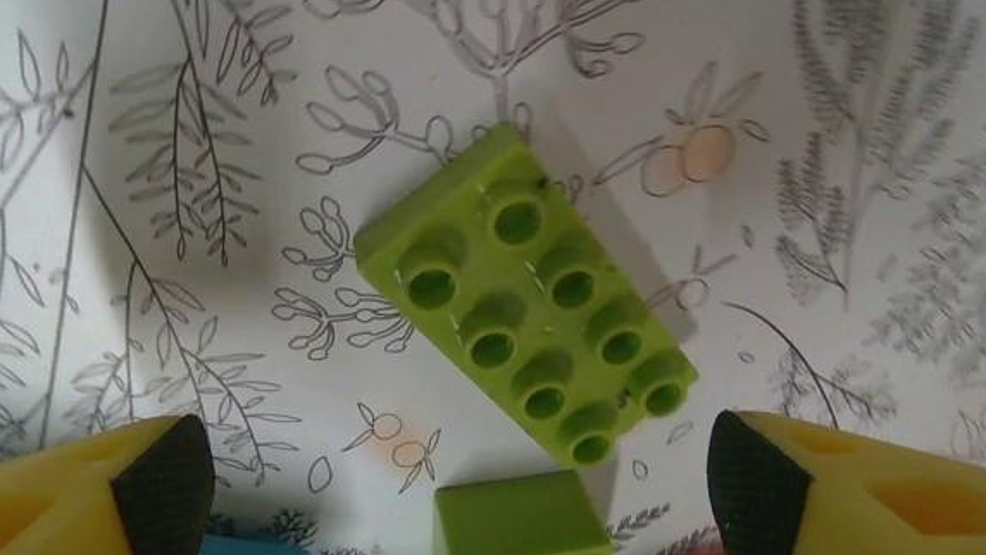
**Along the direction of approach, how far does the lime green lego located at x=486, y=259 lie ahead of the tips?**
0.021 meters.

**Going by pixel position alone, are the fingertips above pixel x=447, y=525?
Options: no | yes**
yes

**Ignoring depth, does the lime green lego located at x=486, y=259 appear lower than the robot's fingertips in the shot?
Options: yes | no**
no

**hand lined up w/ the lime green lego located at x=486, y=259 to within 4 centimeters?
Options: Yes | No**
Yes

